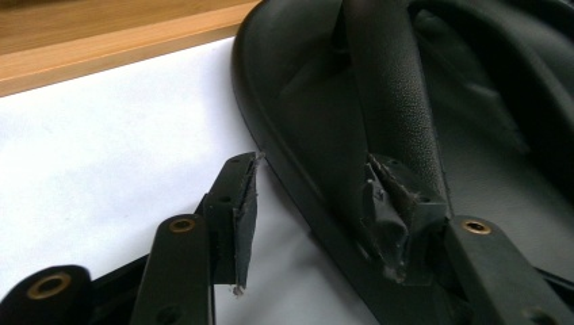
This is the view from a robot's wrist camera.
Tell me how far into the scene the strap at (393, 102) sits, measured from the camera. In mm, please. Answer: 112 millimeters.
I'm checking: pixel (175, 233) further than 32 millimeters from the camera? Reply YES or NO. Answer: YES.
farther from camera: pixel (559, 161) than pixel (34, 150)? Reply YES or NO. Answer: YES.
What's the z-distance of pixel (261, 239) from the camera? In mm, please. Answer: 137 millimeters.
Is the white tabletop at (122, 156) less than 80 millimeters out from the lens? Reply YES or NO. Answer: NO.
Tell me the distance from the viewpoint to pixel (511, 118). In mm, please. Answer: 196 millimeters.
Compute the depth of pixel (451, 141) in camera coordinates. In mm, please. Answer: 183 millimeters.
